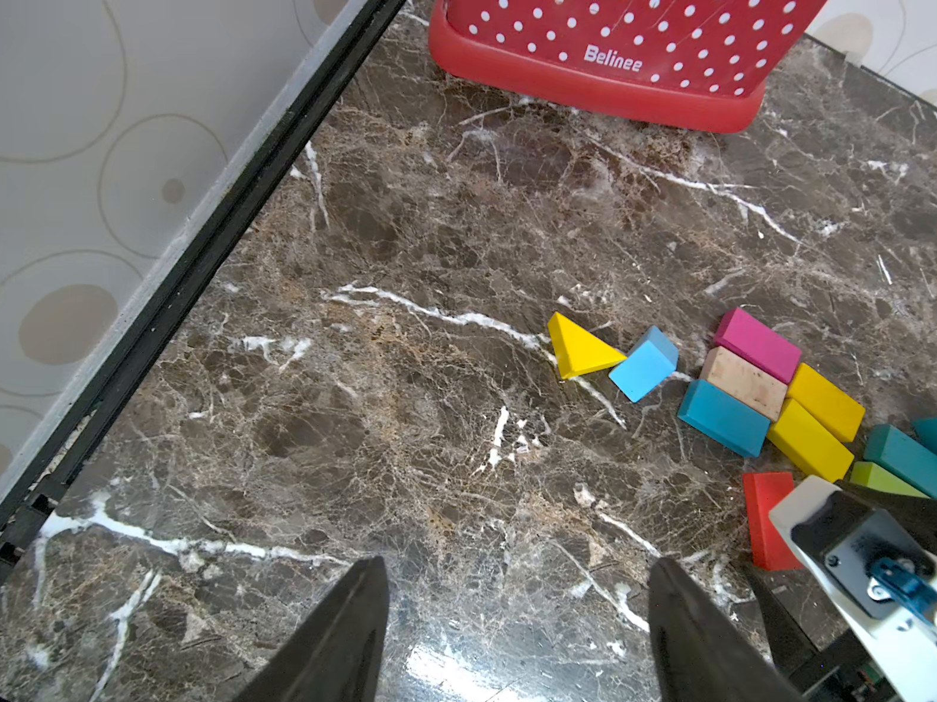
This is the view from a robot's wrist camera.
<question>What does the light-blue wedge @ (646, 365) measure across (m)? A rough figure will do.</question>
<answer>0.03 m</answer>
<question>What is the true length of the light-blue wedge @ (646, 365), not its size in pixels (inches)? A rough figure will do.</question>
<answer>2 in</answer>
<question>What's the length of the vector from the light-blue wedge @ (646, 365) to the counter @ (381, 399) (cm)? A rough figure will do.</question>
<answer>19 cm</answer>
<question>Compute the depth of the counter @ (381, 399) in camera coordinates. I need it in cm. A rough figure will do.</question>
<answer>28 cm</answer>
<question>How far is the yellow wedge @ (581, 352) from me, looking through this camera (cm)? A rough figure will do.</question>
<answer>27 cm</answer>
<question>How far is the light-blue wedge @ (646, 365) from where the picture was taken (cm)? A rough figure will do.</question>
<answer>28 cm</answer>
